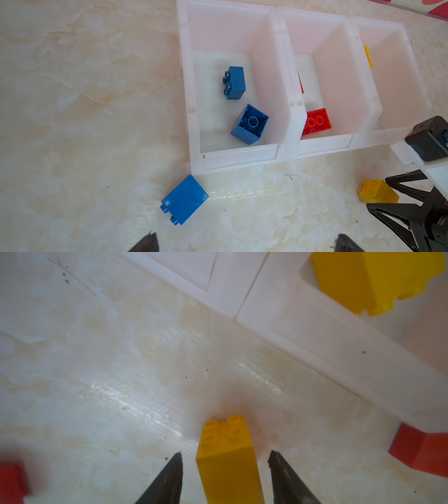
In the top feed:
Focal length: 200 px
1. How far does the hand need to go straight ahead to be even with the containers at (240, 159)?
About 13.3 centimetres.
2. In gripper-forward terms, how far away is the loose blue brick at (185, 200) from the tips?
Still 9.6 centimetres.
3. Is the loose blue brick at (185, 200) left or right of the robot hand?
Left, no doubt.
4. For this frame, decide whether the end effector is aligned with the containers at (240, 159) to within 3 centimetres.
No
